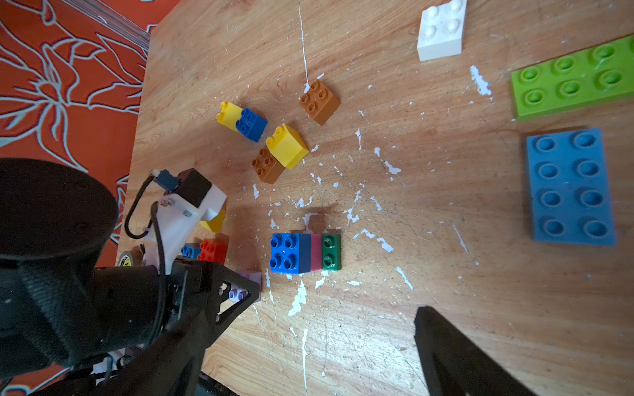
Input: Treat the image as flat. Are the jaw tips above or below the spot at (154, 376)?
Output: above
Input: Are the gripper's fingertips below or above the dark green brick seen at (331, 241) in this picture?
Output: below
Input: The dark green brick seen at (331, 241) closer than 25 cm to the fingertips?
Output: yes
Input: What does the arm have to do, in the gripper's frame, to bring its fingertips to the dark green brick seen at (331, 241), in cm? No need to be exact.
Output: right 2 cm, down 5 cm, forward 11 cm
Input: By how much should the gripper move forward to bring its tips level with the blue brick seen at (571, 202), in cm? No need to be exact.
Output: 5 cm
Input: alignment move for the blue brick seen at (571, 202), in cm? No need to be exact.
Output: right 15 cm, up 2 cm
